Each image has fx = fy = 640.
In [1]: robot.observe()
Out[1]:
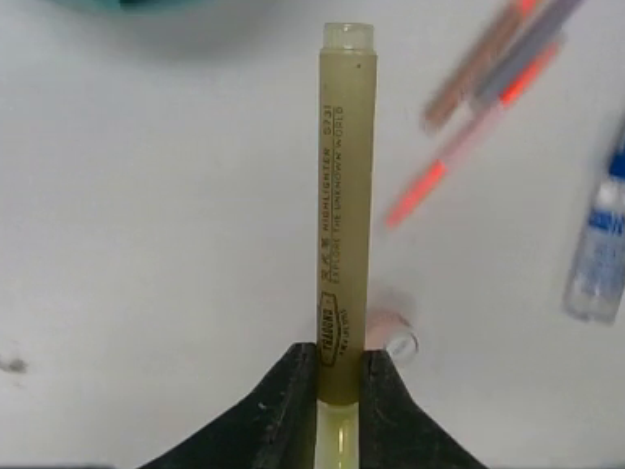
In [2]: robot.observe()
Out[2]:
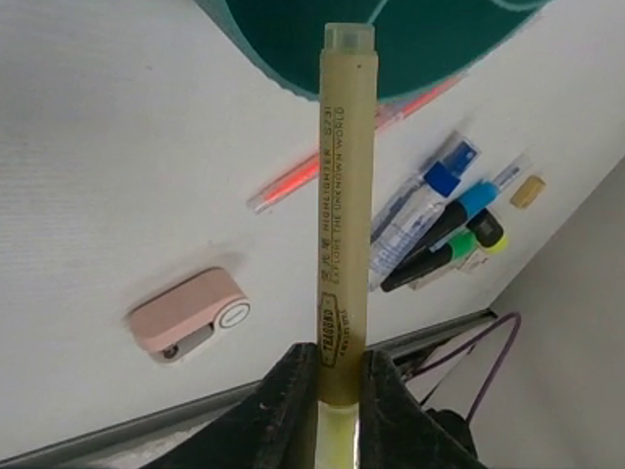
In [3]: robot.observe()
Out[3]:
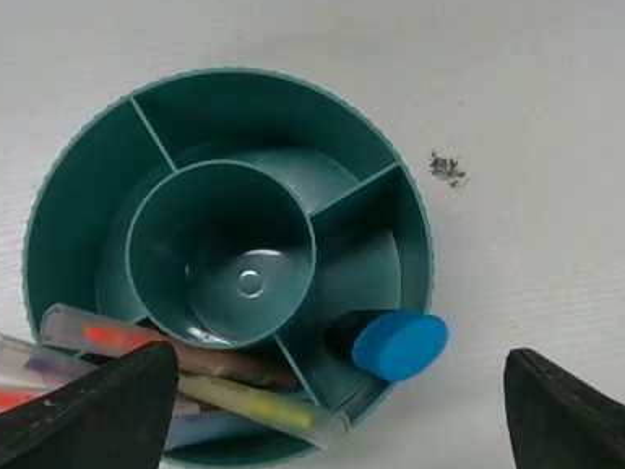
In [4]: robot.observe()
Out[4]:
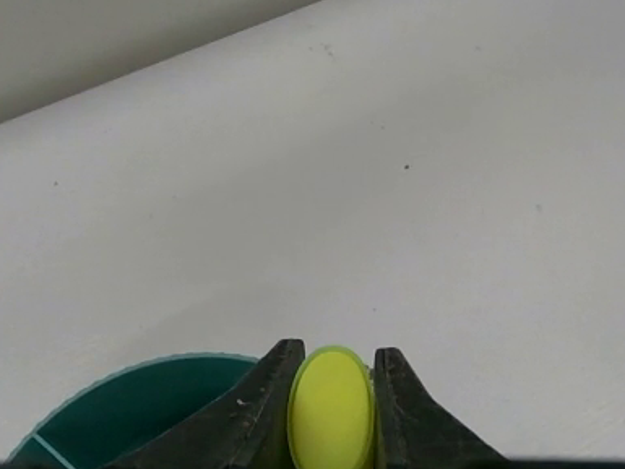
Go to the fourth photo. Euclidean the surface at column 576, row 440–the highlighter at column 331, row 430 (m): 0.241
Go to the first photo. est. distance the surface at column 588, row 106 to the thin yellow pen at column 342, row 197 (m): 0.304
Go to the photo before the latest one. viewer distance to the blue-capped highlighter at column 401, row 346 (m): 0.208
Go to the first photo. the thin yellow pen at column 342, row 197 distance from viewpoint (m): 0.126
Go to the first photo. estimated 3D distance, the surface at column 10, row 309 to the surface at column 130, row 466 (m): 0.120
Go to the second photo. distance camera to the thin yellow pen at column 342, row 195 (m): 0.126
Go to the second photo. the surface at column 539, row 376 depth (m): 0.975
